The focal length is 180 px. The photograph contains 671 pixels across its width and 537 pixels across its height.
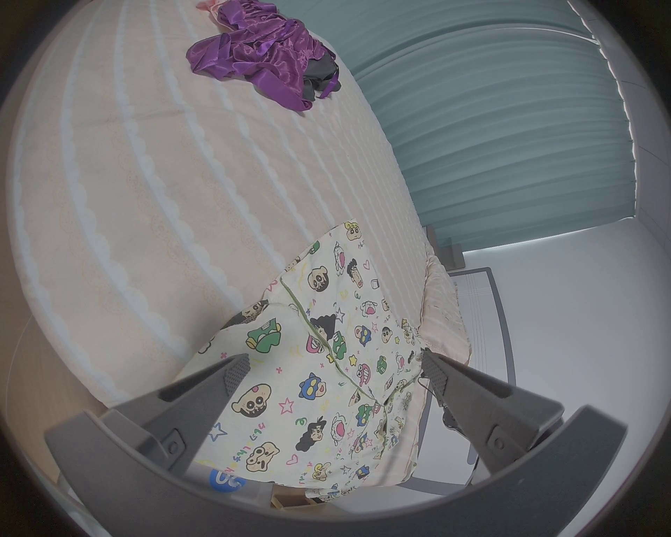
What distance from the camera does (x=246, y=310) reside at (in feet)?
0.608

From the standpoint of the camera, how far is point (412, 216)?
1.031m

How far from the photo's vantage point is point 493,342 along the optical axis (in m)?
0.763

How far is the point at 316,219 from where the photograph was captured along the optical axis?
1.016ft

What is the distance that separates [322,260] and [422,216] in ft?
5.117

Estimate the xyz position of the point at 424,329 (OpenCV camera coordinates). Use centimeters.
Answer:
(39.4, 26.3, 71.6)

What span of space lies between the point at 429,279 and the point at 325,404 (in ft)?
2.898

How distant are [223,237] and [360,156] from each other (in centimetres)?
53.3

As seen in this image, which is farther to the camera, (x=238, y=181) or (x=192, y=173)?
(x=238, y=181)

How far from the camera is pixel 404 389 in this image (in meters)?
0.473

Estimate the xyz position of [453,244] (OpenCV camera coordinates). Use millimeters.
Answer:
(1146, -226, 1538)

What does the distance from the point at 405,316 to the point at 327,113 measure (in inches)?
27.06

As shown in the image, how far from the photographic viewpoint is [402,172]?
51.34 inches

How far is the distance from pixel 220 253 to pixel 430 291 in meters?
0.934

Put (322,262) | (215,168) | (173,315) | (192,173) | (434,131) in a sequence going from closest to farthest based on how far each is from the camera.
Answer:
(173,315) < (192,173) < (215,168) < (322,262) < (434,131)

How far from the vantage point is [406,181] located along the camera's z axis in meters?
1.339

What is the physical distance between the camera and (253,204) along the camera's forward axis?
21.6cm

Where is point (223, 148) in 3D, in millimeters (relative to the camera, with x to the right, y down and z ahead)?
(-143, -156, 186)

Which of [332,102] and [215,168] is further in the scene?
[332,102]

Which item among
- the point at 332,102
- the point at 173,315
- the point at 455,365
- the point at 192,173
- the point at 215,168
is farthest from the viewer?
the point at 332,102

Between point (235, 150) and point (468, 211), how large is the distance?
1716mm

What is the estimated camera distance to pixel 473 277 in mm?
1201

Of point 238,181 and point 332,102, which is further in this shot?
point 332,102
